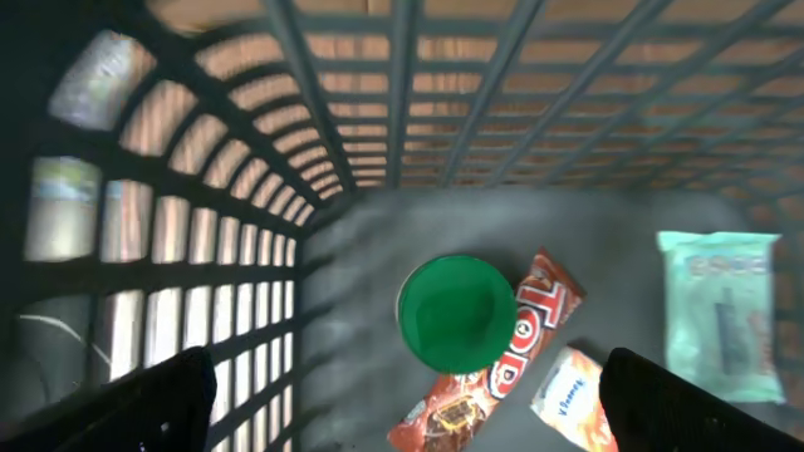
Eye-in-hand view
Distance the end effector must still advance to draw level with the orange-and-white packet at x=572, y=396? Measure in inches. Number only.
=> 4.9
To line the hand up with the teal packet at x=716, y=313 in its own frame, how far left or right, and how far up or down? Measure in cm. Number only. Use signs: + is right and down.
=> (22.2, 11.0)
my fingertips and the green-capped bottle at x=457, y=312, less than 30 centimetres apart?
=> yes
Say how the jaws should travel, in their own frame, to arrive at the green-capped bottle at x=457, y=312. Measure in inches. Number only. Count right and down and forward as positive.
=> (1.1, 2.6, 4.2)
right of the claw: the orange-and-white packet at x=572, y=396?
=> yes
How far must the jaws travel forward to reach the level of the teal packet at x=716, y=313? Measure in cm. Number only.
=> 16.1
